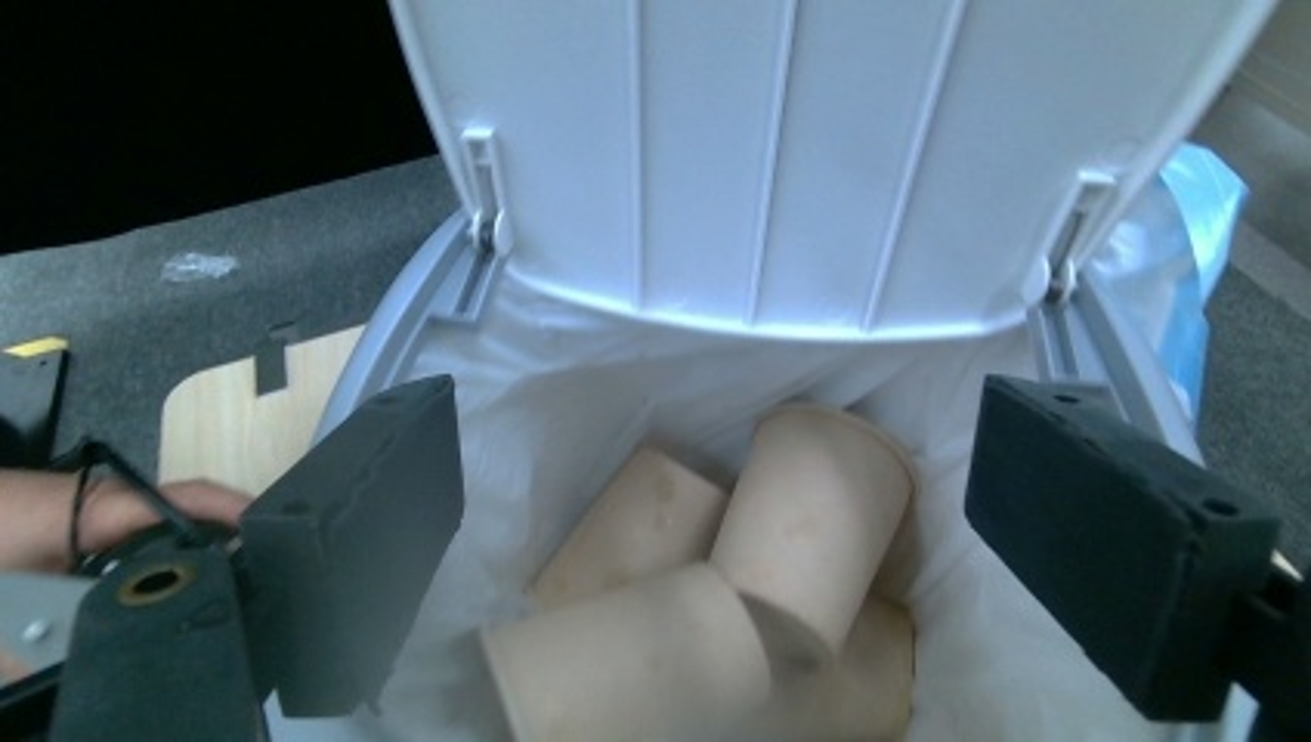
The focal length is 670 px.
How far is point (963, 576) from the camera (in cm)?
24.5
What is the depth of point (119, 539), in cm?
28.4
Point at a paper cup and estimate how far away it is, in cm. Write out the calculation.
Location: (827, 486)
Opposite edges: (734, 500), (877, 566)
Apparent size = √((877 - 734)² + (566 - 500)²) = 157 px
True size ≈ 6.1 cm
Depth = focal length · true size / apparent size = 670 · 6.1 / 157 = 26.0 cm
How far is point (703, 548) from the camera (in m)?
0.28
